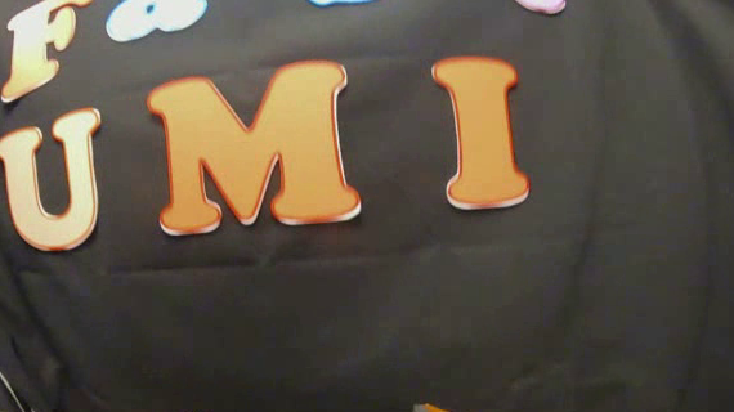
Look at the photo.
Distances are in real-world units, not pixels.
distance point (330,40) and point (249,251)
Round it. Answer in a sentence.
distance from point (330,40) to point (249,251) is roughly 0.48 m
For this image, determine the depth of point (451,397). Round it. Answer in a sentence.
The z-distance from the camera to point (451,397) is 0.76 m.
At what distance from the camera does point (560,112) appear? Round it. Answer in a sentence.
In camera coordinates, point (560,112) has a depth of 0.75 m.
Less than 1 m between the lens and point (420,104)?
Yes
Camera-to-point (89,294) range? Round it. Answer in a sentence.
Point (89,294) is at a depth of 0.73 m.
